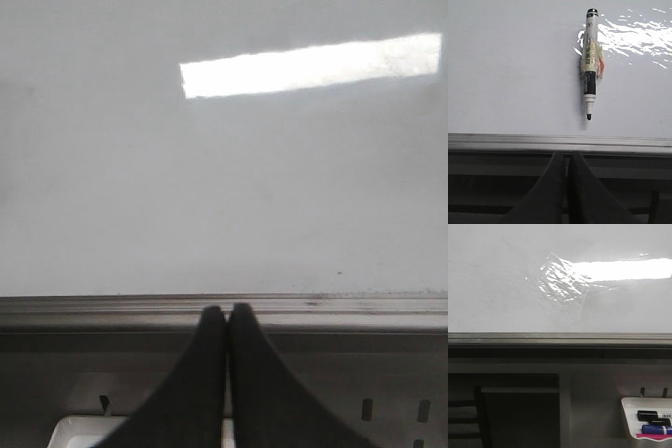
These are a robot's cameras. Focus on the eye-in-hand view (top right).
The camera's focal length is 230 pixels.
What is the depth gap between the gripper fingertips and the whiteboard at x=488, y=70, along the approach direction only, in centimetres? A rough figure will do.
Estimated 20 centimetres.
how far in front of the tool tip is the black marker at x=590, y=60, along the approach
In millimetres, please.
About 178 millimetres, forward only.
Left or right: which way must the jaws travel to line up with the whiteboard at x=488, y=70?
Looks like left.
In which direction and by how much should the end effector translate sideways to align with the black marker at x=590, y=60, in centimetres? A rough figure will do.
Looks like 3 centimetres right.
